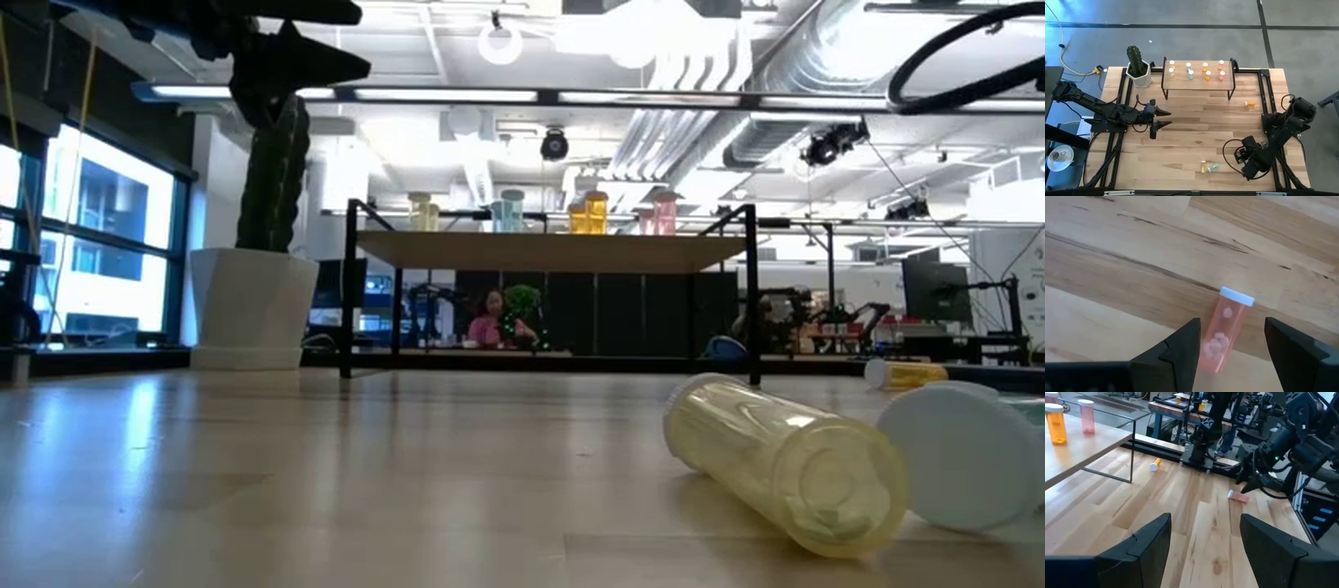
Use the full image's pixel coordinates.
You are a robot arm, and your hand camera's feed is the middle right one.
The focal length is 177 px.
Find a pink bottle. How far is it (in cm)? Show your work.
Location: (1224, 331)
Endpoints: (1208, 371), (1238, 292)
Apparent size = √((1238 - 1208)² + (371 - 292)²) = 85 px
True size ≈ 7.1 cm
Distance = focal length · true size / apparent size = 177 · 7.1 / 85 = 14.8 cm
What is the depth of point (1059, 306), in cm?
13.8
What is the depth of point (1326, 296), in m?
0.161
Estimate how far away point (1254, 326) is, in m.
0.155
